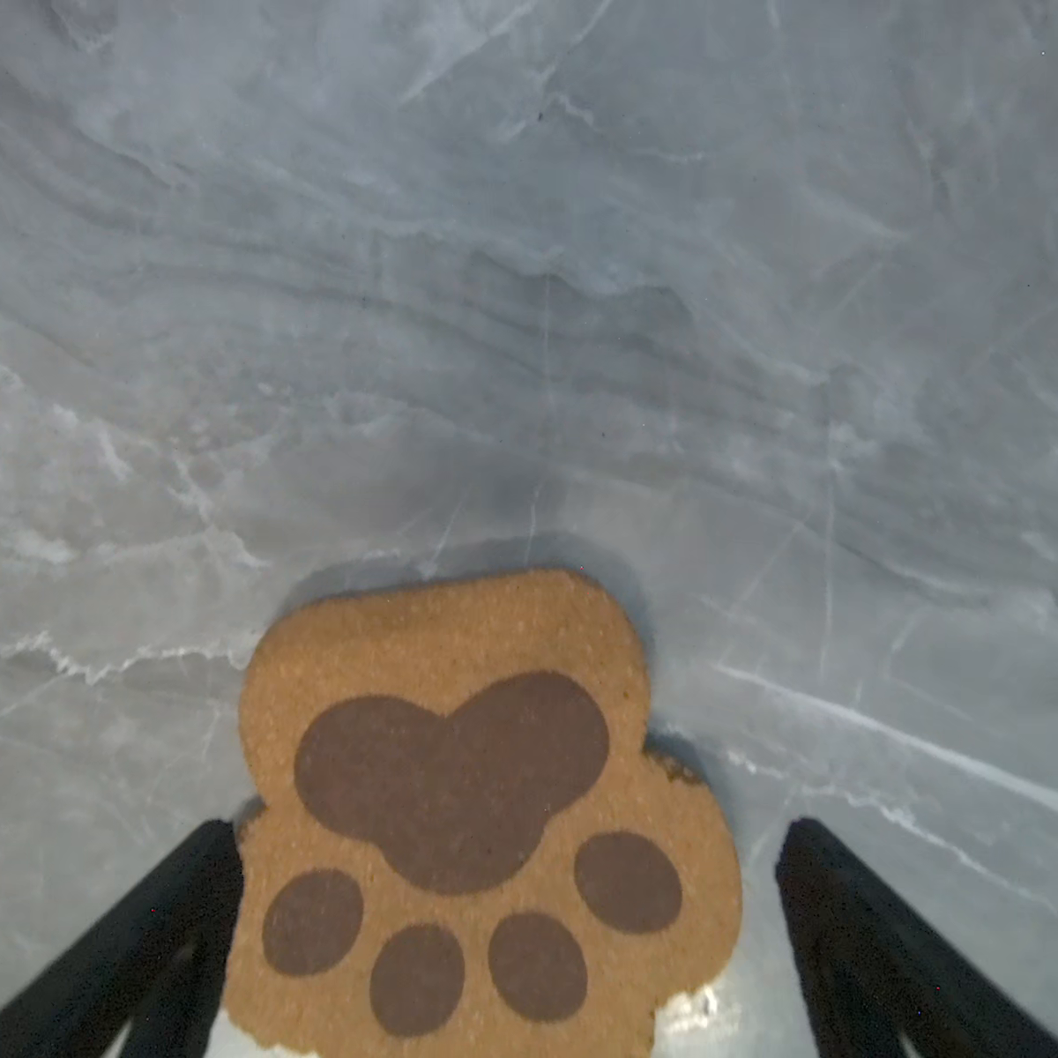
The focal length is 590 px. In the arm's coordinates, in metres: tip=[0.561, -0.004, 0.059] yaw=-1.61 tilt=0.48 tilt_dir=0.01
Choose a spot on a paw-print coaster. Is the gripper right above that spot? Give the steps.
Paw-print coaster: at (470, 805)
Going straight down, the gripper lands at: (515, 761)
Error right in the picture ≈ -0.011 m
Error up in the picture ≈ -0.009 m
Picture right, in the arm's axes = (cos(yaw), sin(yaw)) = (cos(-1.61), sin(-1.61)) = (-0.039, -0.999)
Picture up, in the arm's axes = (-sin(yaw), cos(yaw)) = (0.999, -0.039)
Move = error right · picture right + error up · picture up = -0.011 · (-0.039, -0.999) + (-0.009) · (0.999, -0.039) = (-0.009, 0.011) m
Target = tip + move = (0.561, -0.004) + (-0.009, 0.011) = (0.552, 0.007) m
Length of the move = √((-0.009)² + 0.011²) = 0.014 m
Lined up (within 0.02 m)? 0.014 < 0.02, so yes
